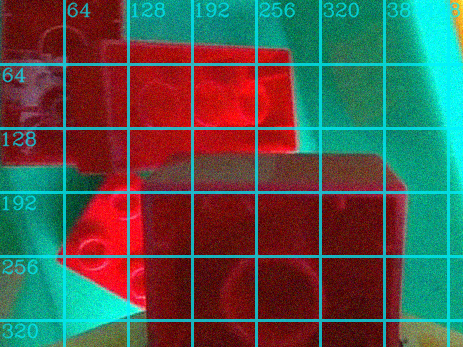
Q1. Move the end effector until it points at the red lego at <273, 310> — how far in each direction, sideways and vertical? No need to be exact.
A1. Right by 0 mm, up by 20 mm.

